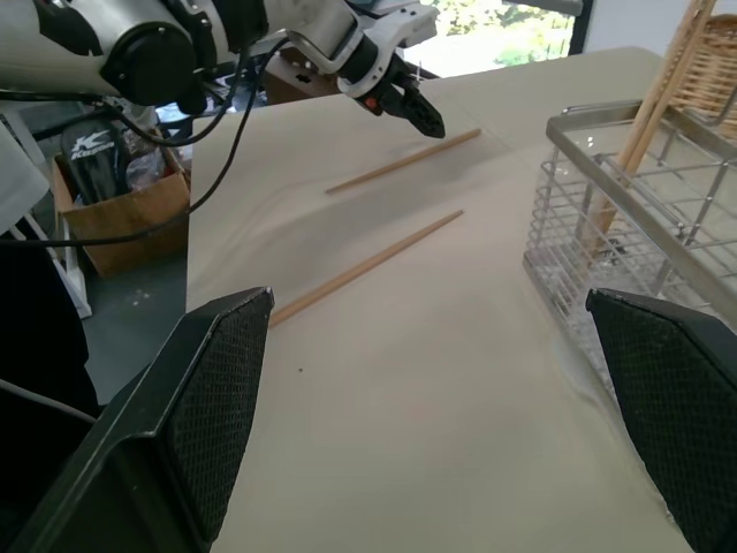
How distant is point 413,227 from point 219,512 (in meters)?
0.402

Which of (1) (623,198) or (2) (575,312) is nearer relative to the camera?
(1) (623,198)

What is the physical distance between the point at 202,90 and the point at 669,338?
351 millimetres

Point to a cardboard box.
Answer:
(116,207)

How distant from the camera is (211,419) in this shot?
0.068 m

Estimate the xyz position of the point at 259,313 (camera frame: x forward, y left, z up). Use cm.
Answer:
(9.5, 2.1, -0.8)

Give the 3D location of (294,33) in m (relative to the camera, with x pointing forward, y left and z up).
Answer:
(0.394, 0.059, 0.211)

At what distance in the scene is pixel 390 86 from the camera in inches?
18.33

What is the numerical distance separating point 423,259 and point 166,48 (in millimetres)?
259

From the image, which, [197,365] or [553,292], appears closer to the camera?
[197,365]

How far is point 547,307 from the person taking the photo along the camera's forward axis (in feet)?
1.185

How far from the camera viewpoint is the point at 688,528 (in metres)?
0.069

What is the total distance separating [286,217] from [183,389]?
0.435 m

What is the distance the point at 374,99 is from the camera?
0.476m

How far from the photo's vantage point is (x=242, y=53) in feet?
1.160

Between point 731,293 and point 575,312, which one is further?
point 575,312

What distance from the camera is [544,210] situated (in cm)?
35.3

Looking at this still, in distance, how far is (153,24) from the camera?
0.290m
